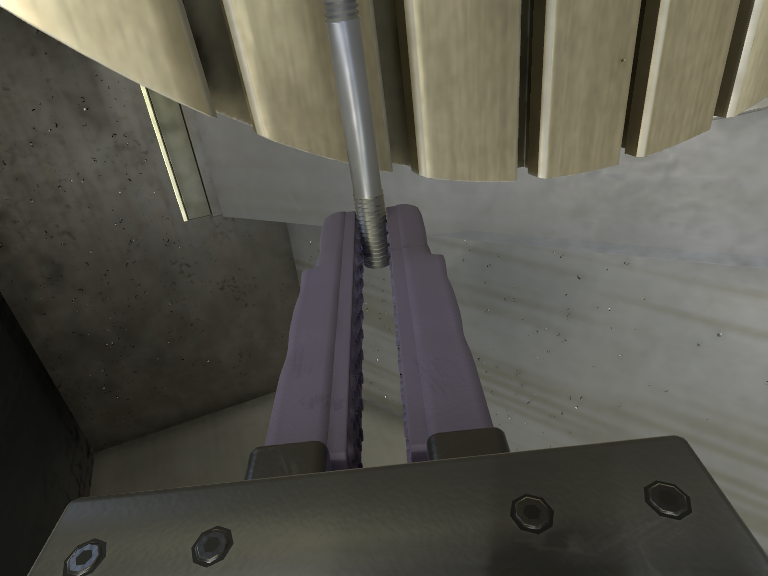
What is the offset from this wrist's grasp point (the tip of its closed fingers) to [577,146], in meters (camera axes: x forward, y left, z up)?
(0.068, -0.097, 0.049)

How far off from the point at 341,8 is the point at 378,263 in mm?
75

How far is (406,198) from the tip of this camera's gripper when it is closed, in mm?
328

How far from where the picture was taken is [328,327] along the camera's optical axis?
10.7 cm

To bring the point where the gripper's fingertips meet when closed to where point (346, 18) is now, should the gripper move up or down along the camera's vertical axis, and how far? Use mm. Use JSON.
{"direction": "up", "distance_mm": 50}

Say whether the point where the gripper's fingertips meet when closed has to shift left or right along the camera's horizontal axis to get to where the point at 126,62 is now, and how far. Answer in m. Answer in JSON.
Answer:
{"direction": "left", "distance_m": 0.076}

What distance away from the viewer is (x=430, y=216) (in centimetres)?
48.6

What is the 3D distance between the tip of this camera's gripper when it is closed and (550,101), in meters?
0.11

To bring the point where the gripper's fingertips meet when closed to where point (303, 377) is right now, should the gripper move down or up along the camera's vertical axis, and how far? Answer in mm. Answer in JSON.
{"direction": "down", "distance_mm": 37}

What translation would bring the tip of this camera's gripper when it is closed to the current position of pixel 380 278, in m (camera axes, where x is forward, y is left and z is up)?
(0.579, 0.002, -0.005)

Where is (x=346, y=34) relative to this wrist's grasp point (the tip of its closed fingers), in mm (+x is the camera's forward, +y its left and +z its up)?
(-40, 6, 47)

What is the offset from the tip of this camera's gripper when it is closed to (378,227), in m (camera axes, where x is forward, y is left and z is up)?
(-0.010, -0.002, 0.000)

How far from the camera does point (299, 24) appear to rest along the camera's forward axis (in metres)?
0.16

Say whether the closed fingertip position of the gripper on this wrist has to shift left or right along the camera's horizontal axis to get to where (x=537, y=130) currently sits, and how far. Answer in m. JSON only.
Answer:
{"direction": "right", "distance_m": 0.075}

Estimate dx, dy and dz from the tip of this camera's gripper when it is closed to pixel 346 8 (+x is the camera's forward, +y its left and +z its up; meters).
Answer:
(-0.043, 0.006, 0.052)

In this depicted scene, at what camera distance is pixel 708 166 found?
14.70 inches

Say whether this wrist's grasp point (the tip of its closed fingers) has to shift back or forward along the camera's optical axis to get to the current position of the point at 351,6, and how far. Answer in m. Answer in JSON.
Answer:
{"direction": "back", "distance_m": 0.043}

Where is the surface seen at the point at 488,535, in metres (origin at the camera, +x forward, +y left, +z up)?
(0.054, -0.012, -0.027)
